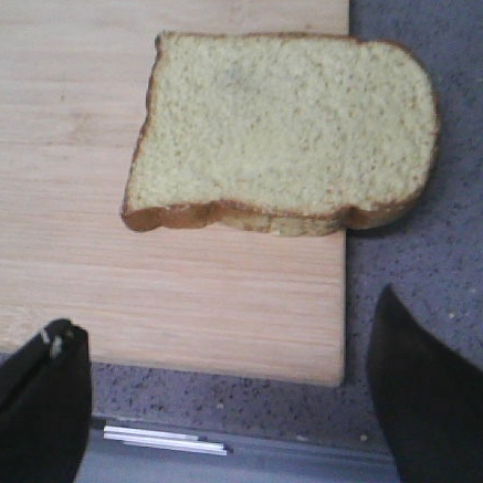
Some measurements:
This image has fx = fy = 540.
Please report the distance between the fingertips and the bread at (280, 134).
15.7 centimeters.

